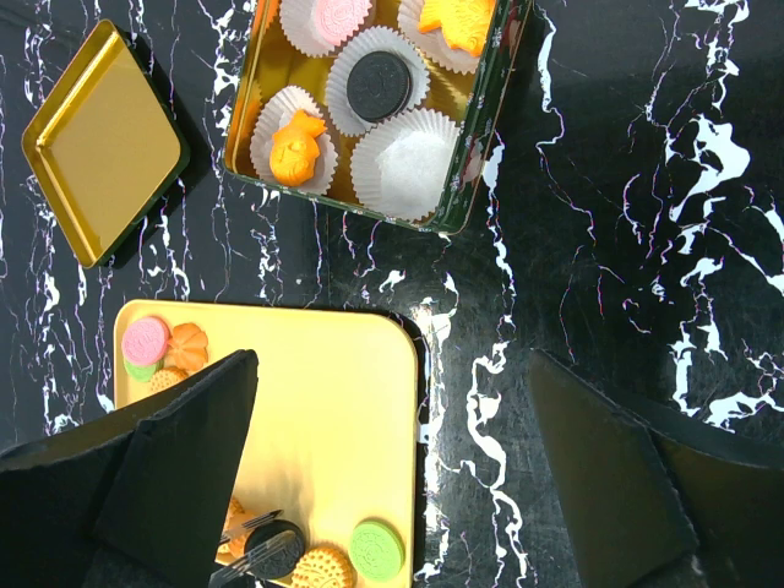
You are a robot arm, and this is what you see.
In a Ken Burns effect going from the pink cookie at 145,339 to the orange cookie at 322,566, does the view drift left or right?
right

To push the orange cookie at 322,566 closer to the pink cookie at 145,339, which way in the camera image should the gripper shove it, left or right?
left

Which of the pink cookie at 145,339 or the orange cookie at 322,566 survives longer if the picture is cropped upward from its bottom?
the pink cookie

